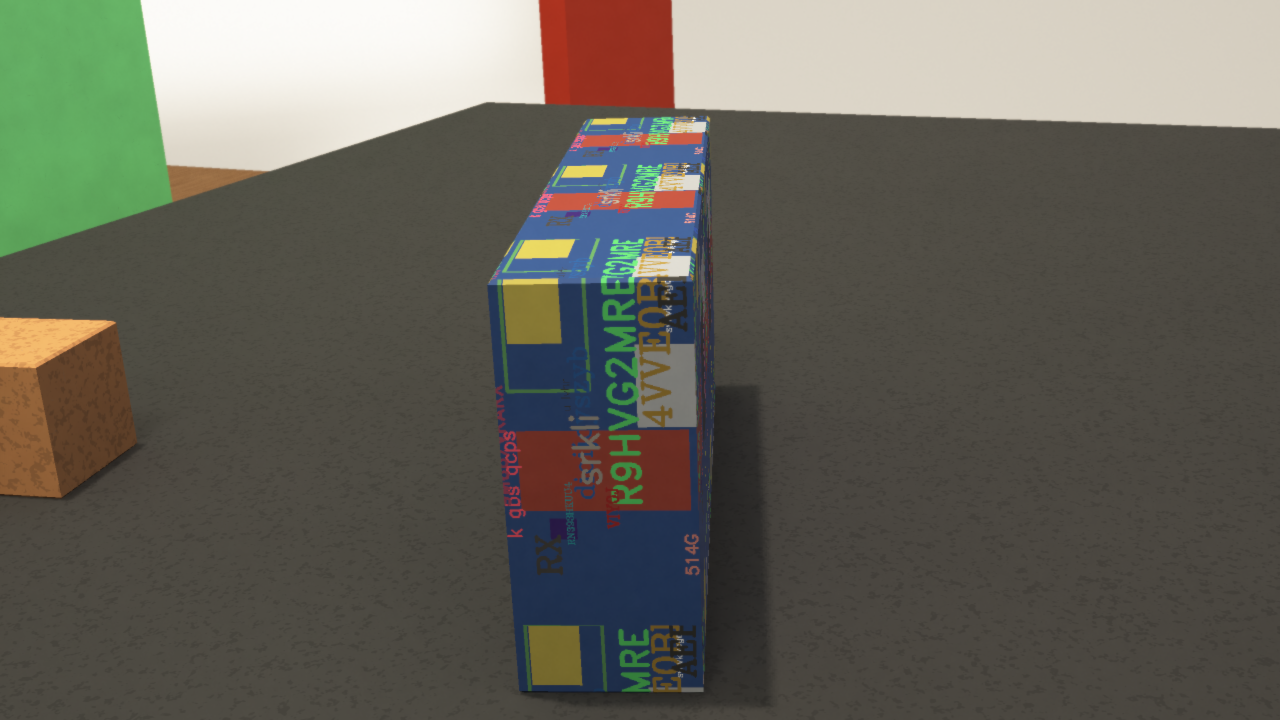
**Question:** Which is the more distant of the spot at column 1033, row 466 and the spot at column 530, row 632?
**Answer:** the spot at column 1033, row 466

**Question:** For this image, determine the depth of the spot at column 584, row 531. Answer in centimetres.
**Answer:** about 26.8 cm

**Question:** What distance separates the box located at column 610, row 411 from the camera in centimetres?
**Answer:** about 25.9 cm

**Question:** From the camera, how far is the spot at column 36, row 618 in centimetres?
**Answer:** about 31.9 cm

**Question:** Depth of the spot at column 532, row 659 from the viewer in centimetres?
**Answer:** about 27.9 cm

